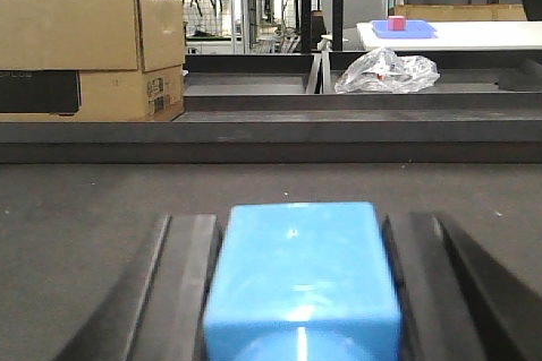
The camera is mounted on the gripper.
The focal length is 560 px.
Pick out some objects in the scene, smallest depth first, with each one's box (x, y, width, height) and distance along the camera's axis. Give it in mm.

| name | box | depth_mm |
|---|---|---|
| clear plastic bag | [334, 48, 106, 46] | 1625 |
| red box | [388, 16, 18, 15] | 2222 |
| blue tray | [372, 19, 63, 19] | 2228 |

